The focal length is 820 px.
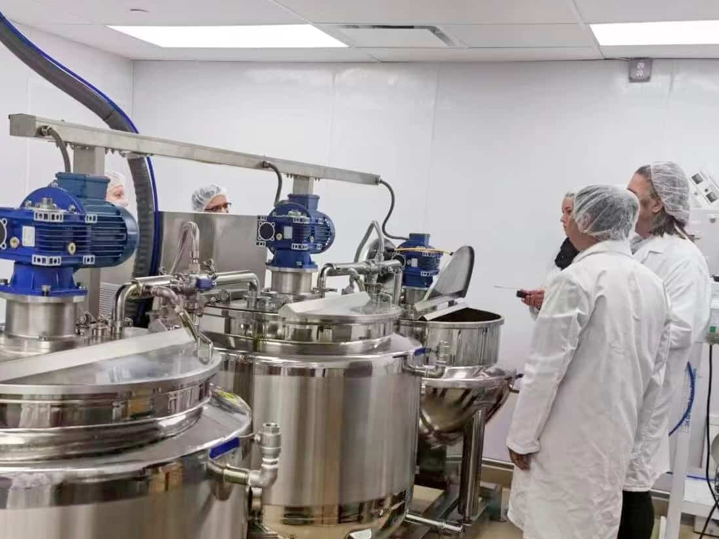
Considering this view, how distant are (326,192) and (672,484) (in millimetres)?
2225

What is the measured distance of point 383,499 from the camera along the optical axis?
2.30m

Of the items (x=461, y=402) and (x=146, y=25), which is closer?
(x=461, y=402)

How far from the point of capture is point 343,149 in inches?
175

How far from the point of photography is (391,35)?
361 cm

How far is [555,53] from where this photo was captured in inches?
153

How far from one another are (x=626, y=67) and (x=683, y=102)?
0.30 metres

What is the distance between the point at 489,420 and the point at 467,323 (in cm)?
78

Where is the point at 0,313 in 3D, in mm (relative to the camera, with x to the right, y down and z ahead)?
(-1796, 221, 4011)

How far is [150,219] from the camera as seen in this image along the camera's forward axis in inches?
75.7

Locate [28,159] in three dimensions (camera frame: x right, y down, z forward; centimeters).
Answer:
(-161, -54, 389)

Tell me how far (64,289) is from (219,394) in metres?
0.42

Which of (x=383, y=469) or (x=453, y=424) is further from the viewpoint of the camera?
(x=453, y=424)

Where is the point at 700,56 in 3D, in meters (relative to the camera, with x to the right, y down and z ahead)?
(1.52, -0.95, 3.80)

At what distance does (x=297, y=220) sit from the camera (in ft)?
7.72

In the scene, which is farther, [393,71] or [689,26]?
[393,71]

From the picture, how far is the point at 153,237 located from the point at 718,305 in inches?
85.3

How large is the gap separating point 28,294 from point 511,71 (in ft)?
10.7

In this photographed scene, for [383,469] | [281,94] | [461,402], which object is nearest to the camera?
[383,469]

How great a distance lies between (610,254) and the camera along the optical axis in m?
2.44

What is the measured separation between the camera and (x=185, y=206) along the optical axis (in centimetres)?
485

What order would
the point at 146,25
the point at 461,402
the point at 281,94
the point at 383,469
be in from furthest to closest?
the point at 281,94
the point at 146,25
the point at 461,402
the point at 383,469

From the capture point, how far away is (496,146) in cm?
421
